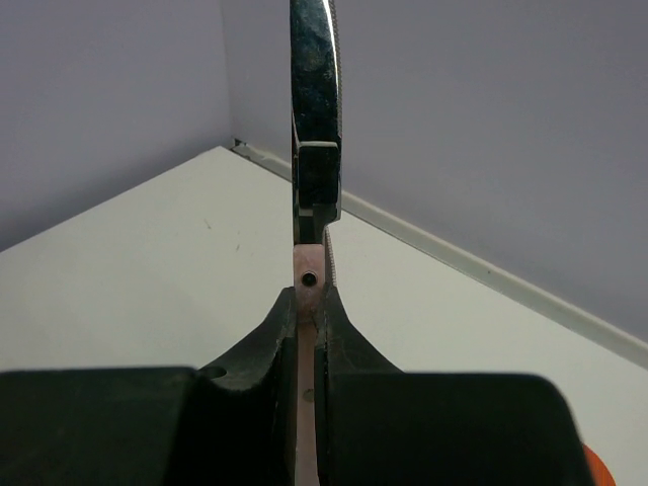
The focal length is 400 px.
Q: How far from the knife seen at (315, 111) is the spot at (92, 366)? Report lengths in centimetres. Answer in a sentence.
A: I'd say 31.8cm.
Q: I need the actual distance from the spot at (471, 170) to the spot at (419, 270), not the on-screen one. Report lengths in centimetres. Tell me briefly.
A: Roughly 12.2cm.
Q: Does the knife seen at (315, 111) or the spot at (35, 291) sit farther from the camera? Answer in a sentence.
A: It would be the spot at (35, 291).
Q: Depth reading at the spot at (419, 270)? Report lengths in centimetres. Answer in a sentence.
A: The camera is 44.3cm from the spot at (419, 270).
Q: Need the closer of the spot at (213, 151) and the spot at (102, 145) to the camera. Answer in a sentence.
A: That's the spot at (102, 145).
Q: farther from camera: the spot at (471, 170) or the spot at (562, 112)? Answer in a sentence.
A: I think the spot at (471, 170).
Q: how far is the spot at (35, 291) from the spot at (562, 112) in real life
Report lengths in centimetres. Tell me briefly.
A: 51.6cm or so.
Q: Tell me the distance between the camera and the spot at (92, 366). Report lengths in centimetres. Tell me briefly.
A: Looks like 33.2cm.
